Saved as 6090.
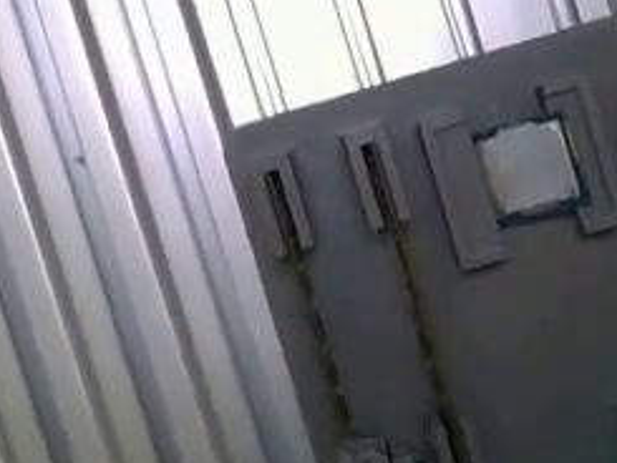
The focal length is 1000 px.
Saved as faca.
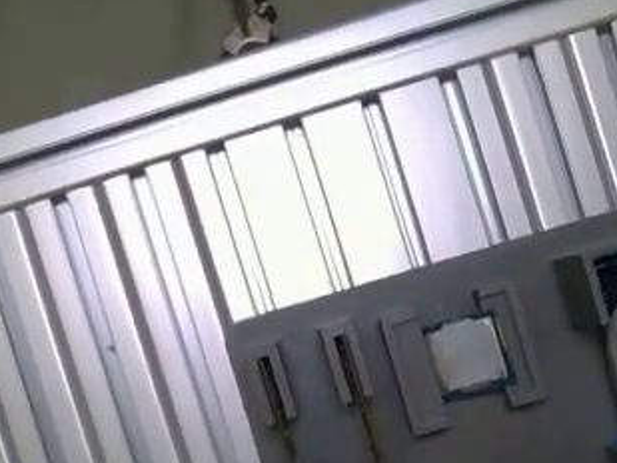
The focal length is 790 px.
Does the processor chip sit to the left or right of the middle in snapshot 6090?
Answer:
Right.
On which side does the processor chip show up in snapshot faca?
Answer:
Right.
